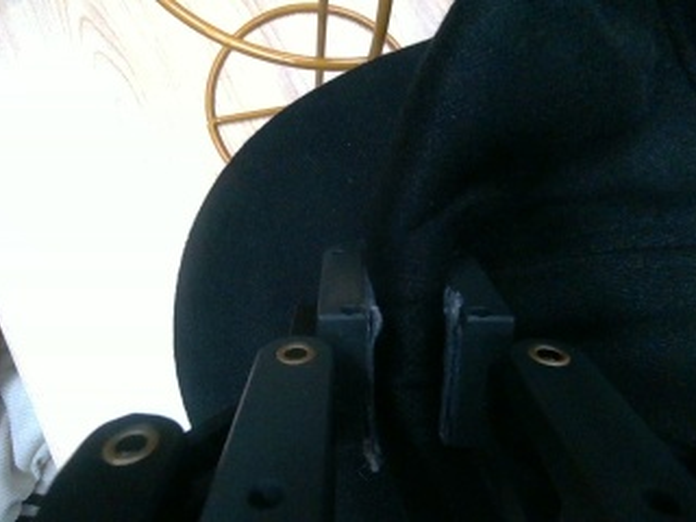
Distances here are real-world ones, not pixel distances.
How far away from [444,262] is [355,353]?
0.03 meters

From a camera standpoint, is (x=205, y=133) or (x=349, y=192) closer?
(x=349, y=192)

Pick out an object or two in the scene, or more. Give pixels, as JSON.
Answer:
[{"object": "dark cloth", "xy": [540, 164]}, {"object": "wire stand", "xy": [290, 55]}]

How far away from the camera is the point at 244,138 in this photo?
34.3cm

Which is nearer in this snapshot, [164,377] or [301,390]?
[301,390]

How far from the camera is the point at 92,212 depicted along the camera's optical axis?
0.33m

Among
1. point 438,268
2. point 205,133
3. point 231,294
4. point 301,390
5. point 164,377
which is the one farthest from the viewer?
point 205,133

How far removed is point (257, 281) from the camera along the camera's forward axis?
16.2 cm

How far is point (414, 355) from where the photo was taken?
94 mm

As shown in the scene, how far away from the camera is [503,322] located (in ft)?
0.26

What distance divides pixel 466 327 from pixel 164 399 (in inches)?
11.18

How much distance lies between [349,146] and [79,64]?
0.909 ft

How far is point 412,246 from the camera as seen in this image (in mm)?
100

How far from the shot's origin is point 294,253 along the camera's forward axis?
163 mm

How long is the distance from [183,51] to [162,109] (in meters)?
0.05

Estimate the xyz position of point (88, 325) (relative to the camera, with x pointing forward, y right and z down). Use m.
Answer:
(0.313, -0.173, 0.043)

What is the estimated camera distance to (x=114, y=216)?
1.068 feet

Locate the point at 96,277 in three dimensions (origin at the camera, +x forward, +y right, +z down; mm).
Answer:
(319, -170, 11)
